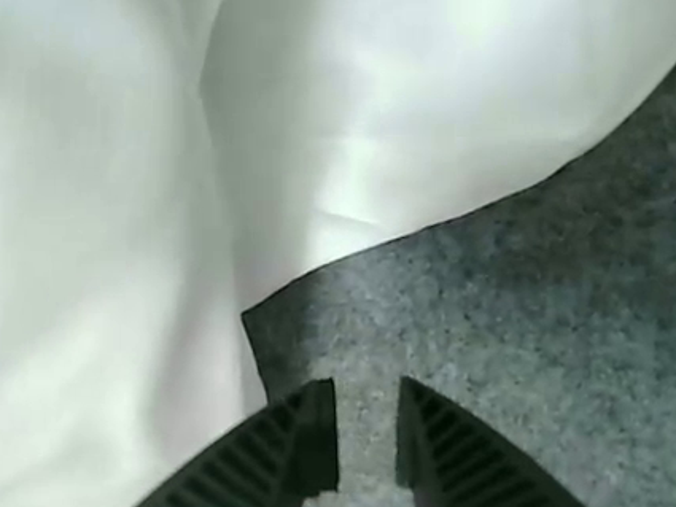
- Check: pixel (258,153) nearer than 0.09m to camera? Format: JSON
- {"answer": false}
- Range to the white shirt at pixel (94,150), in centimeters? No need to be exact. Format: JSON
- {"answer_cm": 10}
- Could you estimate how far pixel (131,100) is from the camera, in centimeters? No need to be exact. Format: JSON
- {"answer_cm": 10}
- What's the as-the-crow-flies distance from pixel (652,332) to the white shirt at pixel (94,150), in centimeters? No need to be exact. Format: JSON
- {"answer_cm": 11}
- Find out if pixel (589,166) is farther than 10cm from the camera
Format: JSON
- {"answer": true}
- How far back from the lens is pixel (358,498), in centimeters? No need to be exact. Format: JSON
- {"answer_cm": 17}
